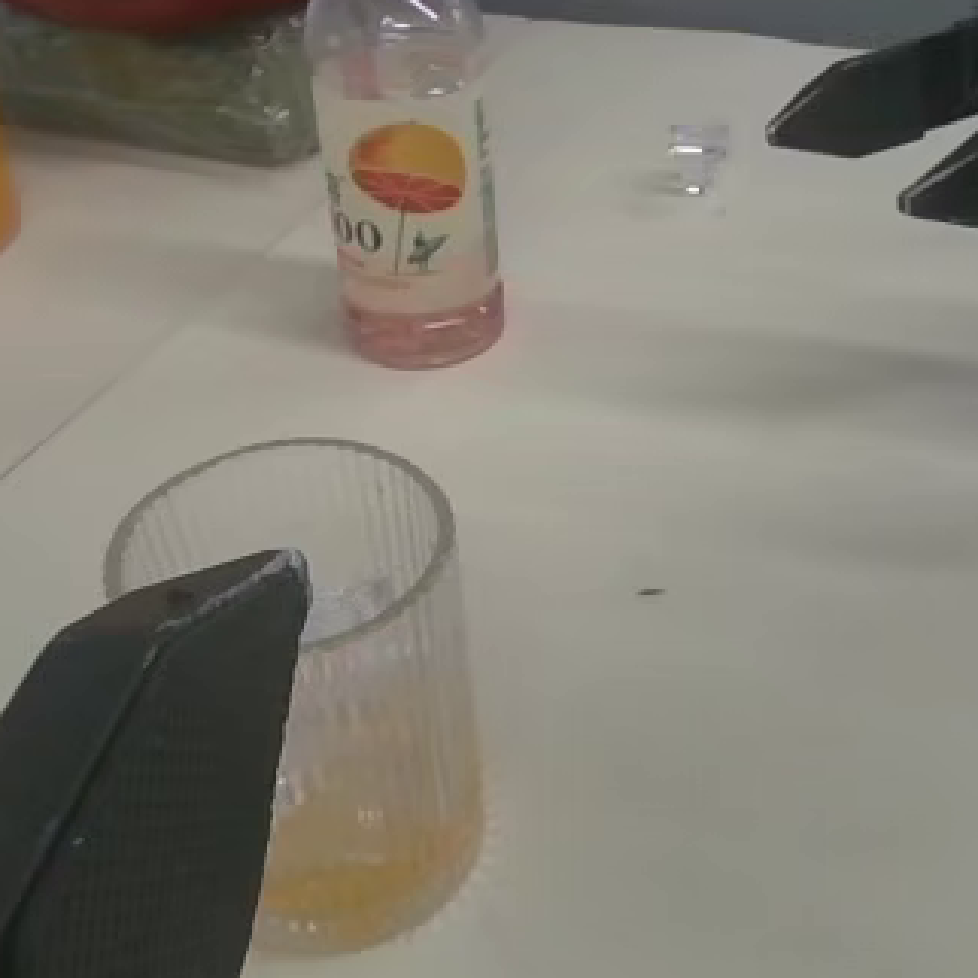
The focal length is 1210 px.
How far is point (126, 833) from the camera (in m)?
0.067
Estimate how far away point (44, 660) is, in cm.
7.4
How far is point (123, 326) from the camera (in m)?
0.479
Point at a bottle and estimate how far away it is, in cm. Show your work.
Pixel: (393, 22)
Edge pixels: (317, 76), (480, 63)
Apparent size = sqrt((480 - 317)**2 + (76 - 63)**2) = 164 px
Physical size ~ 5.5 cm
Depth = focal length * physical size / apparent size = 1210 * 5.5 / 164 = 40.6 cm
